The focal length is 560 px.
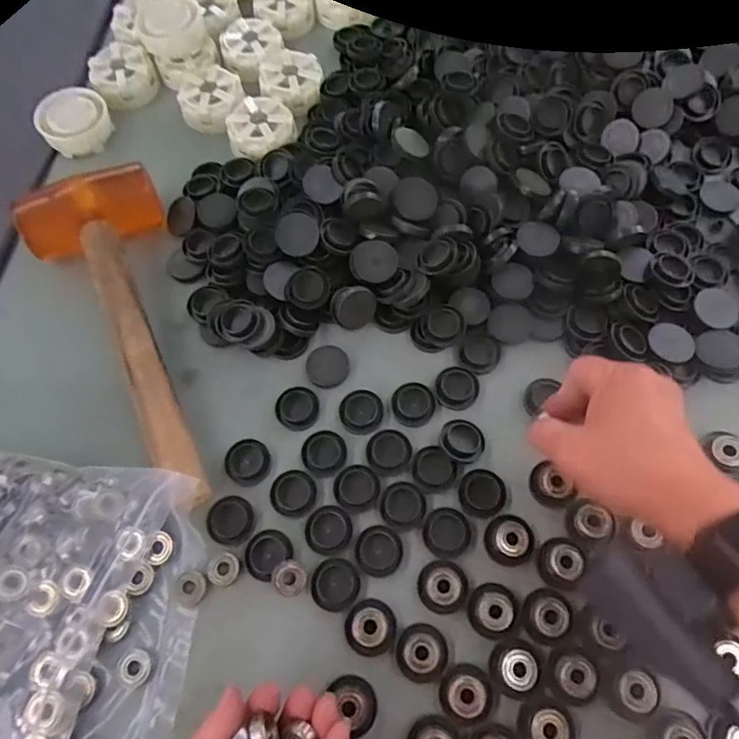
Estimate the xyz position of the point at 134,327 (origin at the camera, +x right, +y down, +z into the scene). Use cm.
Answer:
(-17.2, -3.1, 41.2)

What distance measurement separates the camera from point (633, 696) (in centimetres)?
32.3

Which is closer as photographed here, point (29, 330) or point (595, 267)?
point (595, 267)

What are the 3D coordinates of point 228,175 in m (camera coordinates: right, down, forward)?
(-0.125, -0.172, 0.498)

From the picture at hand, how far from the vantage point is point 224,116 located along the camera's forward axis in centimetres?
52.7

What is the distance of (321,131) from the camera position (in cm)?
50.1

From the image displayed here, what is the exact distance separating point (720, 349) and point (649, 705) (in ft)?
0.796

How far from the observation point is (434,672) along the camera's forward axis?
342 millimetres

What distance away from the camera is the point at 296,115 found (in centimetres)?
52.9

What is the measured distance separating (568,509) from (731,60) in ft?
1.427

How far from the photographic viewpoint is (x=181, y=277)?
467 millimetres

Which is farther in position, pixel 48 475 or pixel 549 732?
pixel 48 475

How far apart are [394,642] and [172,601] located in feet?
0.480

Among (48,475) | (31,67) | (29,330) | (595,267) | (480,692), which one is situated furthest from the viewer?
(31,67)

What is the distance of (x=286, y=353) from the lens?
1.422 ft

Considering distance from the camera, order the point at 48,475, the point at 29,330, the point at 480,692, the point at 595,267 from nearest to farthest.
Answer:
the point at 480,692
the point at 48,475
the point at 595,267
the point at 29,330

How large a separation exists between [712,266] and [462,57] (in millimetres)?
291

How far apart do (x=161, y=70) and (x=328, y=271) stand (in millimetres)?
298

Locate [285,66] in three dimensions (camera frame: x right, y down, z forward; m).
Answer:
(-0.080, -0.288, 0.533)

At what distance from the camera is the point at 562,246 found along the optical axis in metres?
0.436

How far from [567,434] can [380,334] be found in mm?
179

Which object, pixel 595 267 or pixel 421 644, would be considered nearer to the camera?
pixel 421 644

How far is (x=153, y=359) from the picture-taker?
1.337 ft
